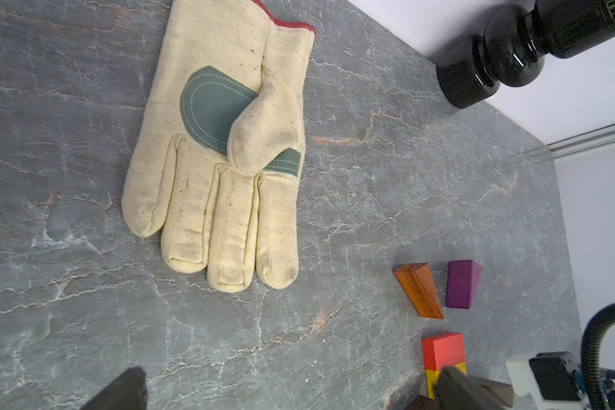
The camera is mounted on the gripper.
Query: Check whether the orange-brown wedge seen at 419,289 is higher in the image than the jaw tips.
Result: yes
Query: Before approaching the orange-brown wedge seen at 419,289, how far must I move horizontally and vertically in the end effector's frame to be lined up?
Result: right: 14.6 cm; down: 12.4 cm
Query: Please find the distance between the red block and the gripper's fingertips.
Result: approximately 31.4 cm
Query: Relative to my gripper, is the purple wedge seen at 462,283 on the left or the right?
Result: right
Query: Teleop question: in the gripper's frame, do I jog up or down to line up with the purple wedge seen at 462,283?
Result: down
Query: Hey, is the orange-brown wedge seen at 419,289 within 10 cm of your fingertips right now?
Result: no
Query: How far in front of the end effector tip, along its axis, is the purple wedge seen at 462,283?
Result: approximately 23.1 cm
